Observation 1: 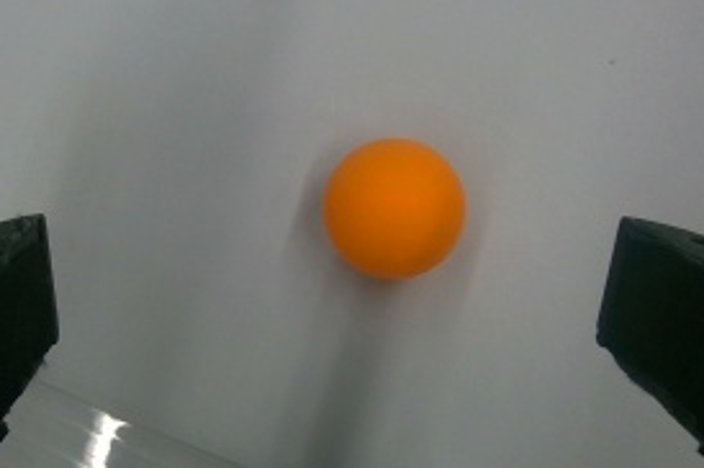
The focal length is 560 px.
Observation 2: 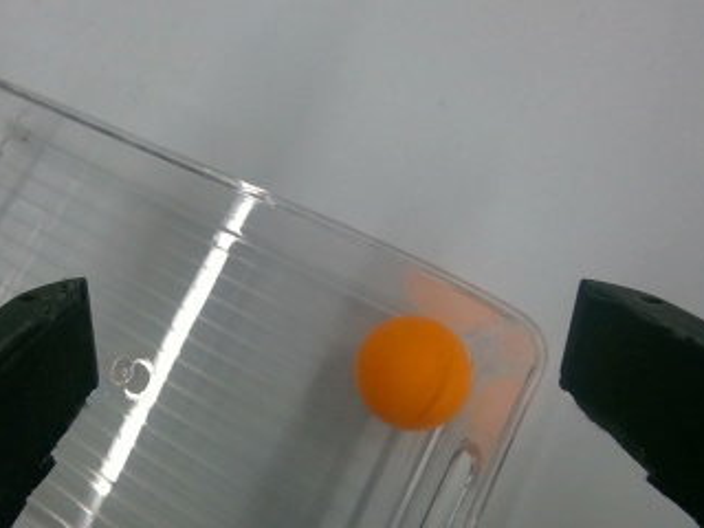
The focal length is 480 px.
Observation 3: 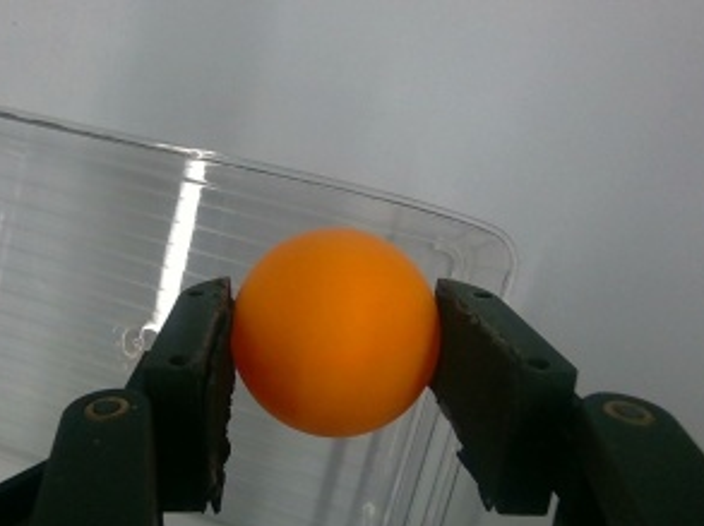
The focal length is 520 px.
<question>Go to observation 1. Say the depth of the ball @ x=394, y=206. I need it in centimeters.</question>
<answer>15.0</answer>
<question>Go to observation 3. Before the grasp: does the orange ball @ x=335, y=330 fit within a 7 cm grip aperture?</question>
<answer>Yep.</answer>
